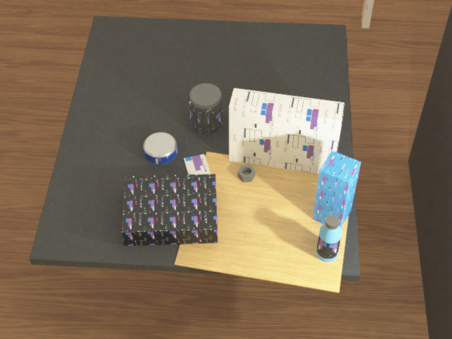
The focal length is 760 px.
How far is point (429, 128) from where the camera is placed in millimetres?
2413

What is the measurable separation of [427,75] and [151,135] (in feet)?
4.89

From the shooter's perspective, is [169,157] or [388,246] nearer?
[169,157]

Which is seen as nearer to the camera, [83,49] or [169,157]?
[169,157]

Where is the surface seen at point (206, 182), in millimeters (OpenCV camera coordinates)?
(-46, 31, 1813)

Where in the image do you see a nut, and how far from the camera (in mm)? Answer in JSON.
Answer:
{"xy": [246, 169], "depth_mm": 1898}

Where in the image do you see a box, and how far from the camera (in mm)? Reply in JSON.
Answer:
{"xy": [169, 210], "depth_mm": 1762}

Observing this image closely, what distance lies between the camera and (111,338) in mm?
2301

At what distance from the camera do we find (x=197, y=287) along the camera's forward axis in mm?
2412

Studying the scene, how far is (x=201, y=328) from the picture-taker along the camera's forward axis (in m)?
2.32

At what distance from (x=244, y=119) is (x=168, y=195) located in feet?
0.84

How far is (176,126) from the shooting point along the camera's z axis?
201.0 cm

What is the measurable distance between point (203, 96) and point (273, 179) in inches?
10.91

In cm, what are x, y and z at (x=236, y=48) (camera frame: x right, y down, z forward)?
(3.2, -35.1, 220.2)

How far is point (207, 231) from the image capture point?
5.682ft

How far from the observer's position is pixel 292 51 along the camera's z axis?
7.194 ft

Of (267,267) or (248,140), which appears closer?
(267,267)

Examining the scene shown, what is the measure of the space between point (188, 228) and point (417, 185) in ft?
3.66

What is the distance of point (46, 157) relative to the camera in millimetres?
2756
